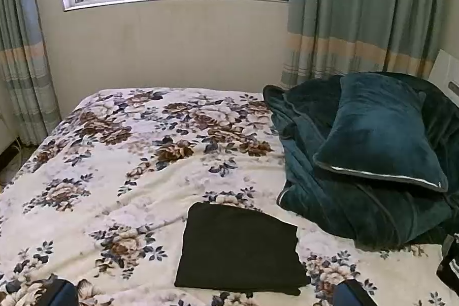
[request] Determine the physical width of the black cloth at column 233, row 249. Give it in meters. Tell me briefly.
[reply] 0.307 meters or so.
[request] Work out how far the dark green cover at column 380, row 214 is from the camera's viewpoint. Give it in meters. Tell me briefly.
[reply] About 0.749 meters from the camera.
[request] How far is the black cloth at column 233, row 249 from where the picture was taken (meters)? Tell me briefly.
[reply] 0.807 meters.
